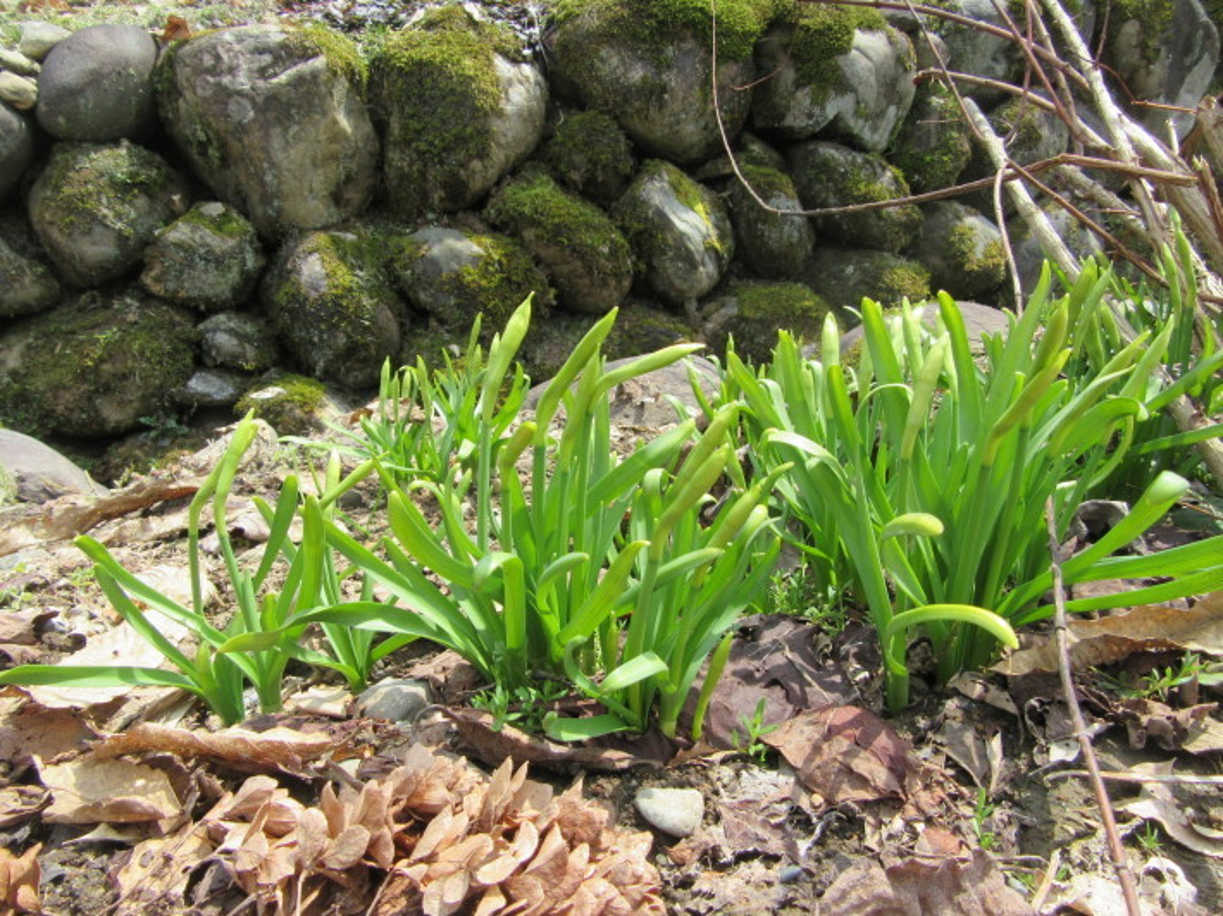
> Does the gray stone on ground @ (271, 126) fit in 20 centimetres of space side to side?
No.
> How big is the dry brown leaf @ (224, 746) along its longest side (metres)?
0.115 metres.
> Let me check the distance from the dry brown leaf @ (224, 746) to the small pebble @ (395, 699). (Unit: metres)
0.087 metres.
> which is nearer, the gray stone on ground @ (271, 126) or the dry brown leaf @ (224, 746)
The dry brown leaf.
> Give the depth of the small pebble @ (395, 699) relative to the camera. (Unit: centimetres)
51.0 centimetres.
